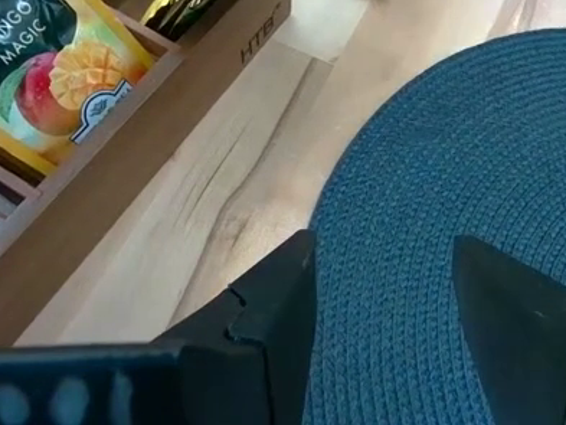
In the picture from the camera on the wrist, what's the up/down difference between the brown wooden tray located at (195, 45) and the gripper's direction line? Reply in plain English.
Viewed through the wrist-mounted camera, the brown wooden tray located at (195, 45) is displaced vertically from the gripper's boresight by 38mm up.
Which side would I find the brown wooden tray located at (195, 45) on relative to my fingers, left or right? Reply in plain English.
For alignment with the brown wooden tray located at (195, 45), the direction of travel is left.
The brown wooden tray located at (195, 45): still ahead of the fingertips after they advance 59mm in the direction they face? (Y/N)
Y
